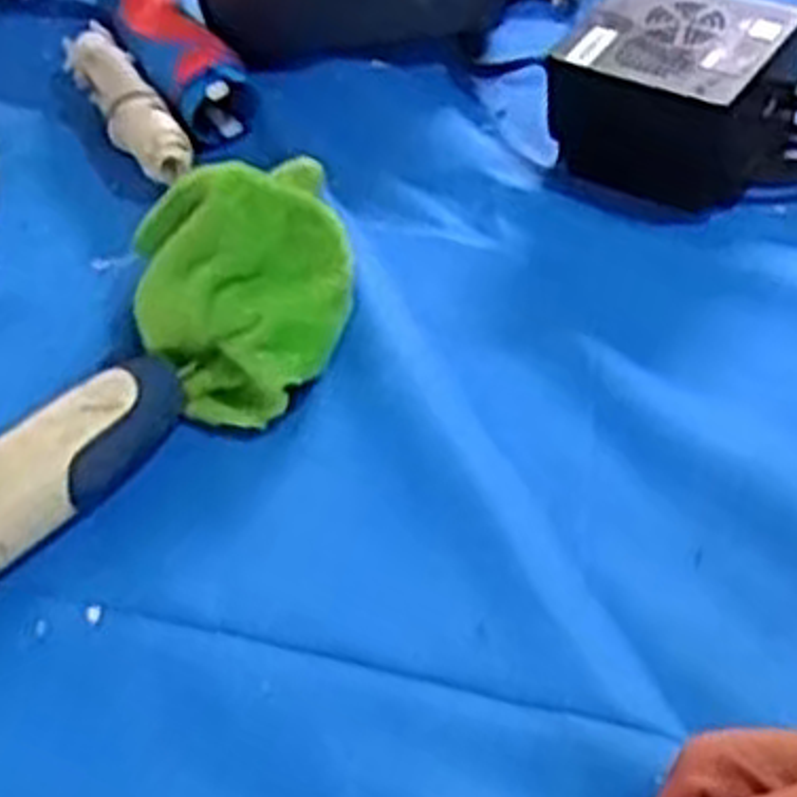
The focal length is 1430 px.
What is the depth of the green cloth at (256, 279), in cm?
47.7
